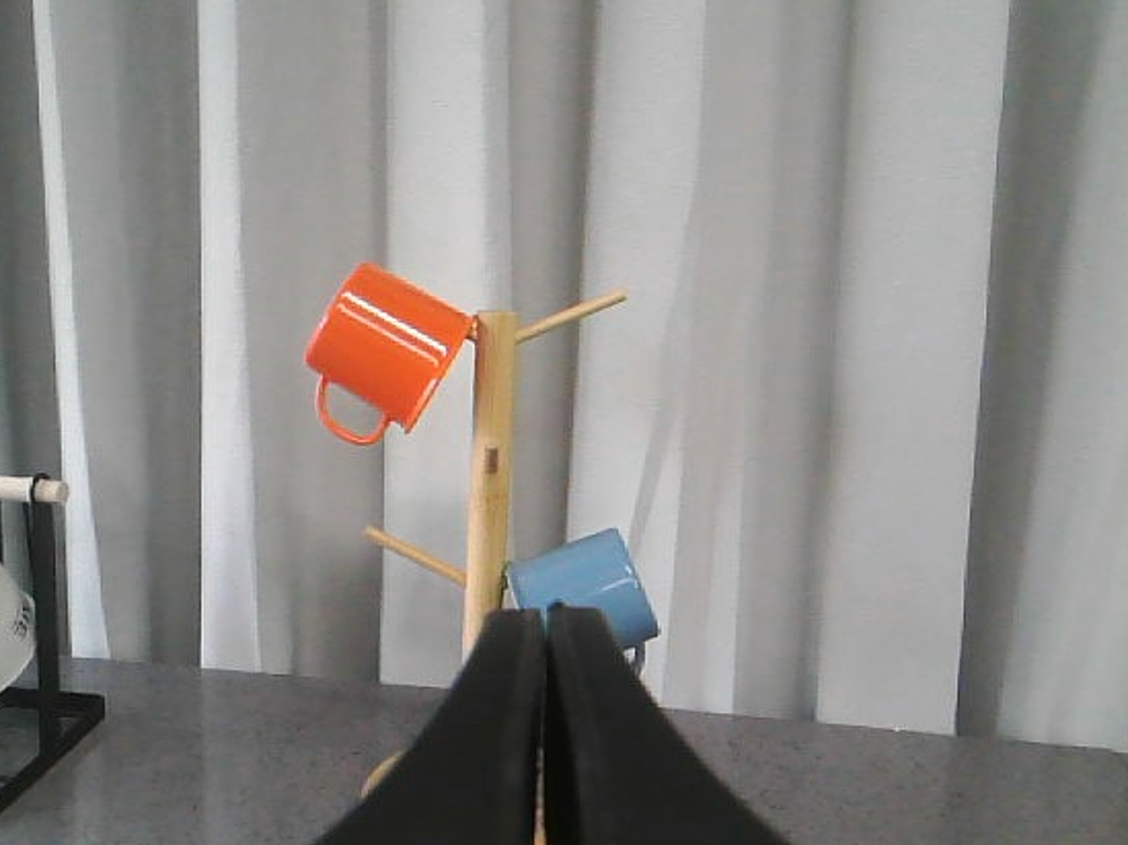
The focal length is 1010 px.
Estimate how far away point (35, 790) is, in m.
0.583
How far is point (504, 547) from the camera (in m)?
0.555
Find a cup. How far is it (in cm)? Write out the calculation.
Pixel: (389, 338)
Edge pixels: (319, 328), (432, 391)
Size in pixels = sqrt((432 - 319)^2 + (391 - 328)^2) = 129 px
Real size: about 6.4 cm
Depth = focal length * real size / size in pixels = 1010 * 6.4 / 129 = 50.1 cm
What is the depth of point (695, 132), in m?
0.625
